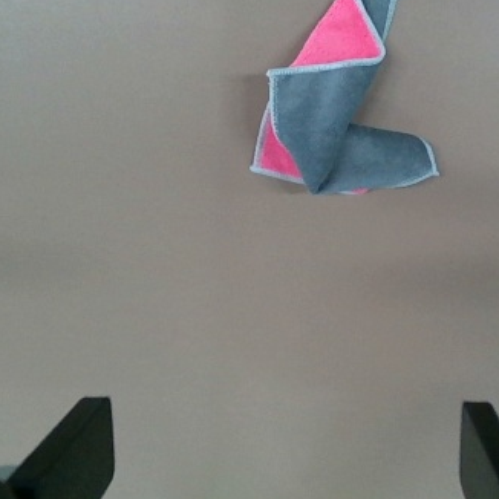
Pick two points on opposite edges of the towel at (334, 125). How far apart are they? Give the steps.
Actual span: about 14.9 cm
Edges: (314, 30), (350, 193)
Span in the image = sqrt((350 - 314)^2 + (193 - 30)^2) = 167 px
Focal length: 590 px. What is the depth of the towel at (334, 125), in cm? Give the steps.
Depth = focal length * actual span / span in the image = 590 * 14.9 / 167 = 52.6 cm
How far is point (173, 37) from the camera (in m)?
0.53
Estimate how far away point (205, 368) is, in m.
0.61
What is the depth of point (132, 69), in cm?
53.5
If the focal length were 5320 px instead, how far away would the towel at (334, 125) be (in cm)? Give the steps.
Depth = focal length * actual span / span in the image = 5320 * 14.9 / 167 = 474.7 cm
